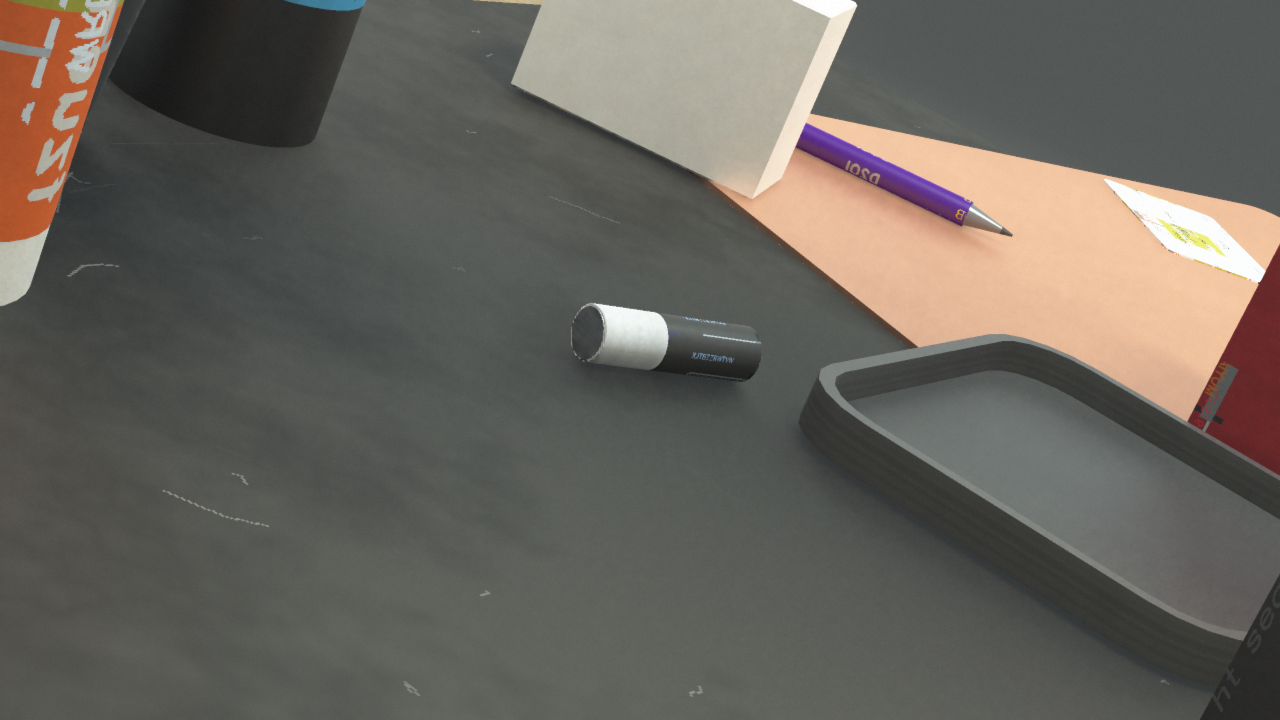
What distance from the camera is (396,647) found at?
41.2 centimetres

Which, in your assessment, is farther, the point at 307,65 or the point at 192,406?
the point at 307,65

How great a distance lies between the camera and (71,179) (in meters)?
0.553

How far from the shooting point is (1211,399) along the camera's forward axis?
0.674m

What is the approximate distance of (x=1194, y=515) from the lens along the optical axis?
2.080ft

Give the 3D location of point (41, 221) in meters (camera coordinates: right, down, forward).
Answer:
(-0.119, -0.028, 0.474)

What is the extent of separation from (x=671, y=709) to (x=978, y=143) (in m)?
0.594

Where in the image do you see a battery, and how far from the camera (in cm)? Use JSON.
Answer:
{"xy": [665, 343], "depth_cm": 57.8}

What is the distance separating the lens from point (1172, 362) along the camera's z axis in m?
0.781

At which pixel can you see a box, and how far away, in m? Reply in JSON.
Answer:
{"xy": [690, 76], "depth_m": 0.755}

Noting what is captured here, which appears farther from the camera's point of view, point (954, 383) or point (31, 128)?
point (954, 383)

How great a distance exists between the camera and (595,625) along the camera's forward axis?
0.449 meters

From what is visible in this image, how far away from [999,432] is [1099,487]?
3.0 centimetres

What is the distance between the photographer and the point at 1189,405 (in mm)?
742

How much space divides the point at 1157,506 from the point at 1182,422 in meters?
0.053

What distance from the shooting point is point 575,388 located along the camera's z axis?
55.7 centimetres

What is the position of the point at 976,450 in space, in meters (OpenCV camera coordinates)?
(0.087, 0.023, 0.613)

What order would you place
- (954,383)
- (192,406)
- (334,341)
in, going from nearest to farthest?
(192,406)
(334,341)
(954,383)

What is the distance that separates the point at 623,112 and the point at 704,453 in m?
0.237
